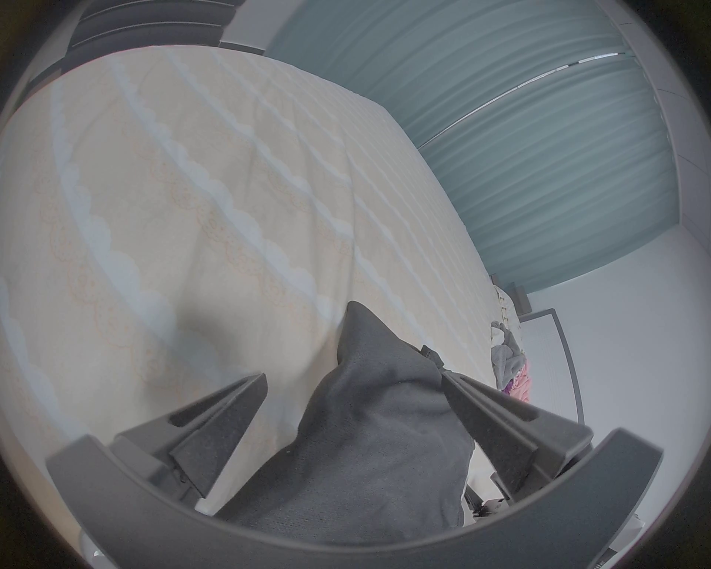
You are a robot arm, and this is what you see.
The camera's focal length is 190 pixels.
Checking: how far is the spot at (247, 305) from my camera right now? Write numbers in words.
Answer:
ten centimetres
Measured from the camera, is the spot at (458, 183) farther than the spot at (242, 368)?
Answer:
yes
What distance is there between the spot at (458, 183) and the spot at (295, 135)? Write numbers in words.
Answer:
one hundred forty-eight centimetres
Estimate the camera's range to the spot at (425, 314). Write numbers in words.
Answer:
twenty-seven centimetres
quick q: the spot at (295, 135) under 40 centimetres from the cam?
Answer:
yes
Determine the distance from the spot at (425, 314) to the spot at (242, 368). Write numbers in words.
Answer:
twenty-four centimetres
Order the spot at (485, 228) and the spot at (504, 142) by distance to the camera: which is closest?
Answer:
the spot at (504, 142)
